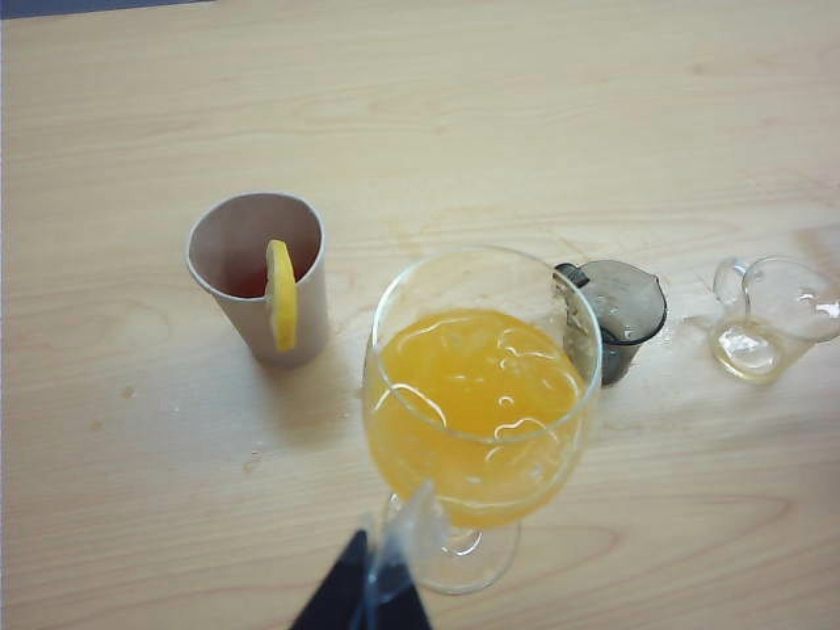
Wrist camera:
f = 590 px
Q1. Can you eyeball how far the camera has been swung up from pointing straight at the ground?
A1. 33 deg.

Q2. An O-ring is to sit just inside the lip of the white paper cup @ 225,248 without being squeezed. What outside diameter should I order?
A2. 68 mm.

